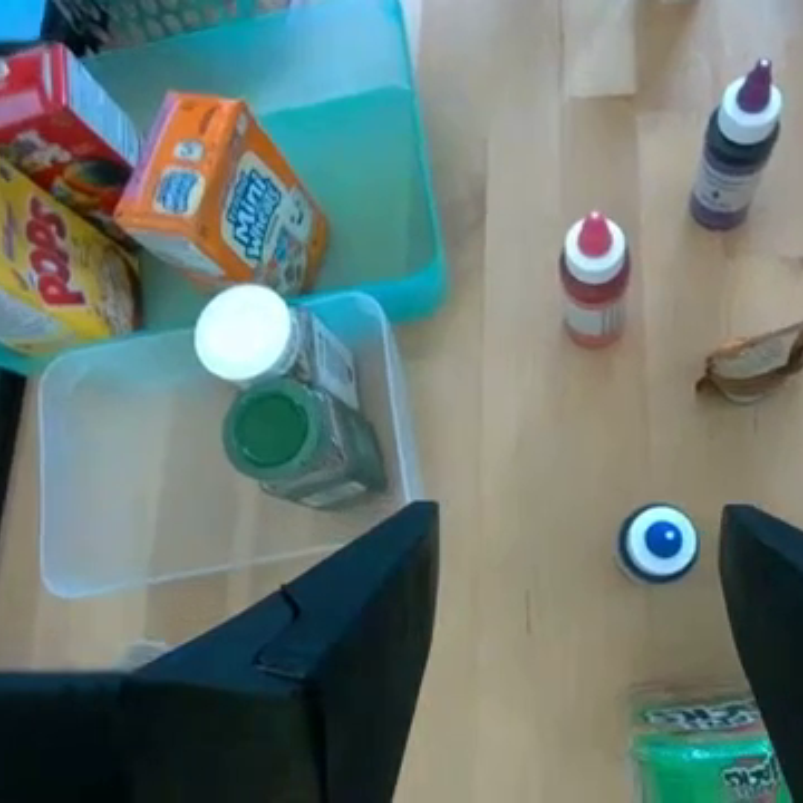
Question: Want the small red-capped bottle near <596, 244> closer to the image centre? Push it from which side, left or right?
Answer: Right

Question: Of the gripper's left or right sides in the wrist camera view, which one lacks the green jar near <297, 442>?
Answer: Right

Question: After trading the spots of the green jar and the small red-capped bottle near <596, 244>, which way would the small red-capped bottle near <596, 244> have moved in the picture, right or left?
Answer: Left

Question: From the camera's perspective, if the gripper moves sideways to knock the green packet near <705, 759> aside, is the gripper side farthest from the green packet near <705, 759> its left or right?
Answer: Left

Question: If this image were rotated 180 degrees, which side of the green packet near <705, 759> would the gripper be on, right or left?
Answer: Right

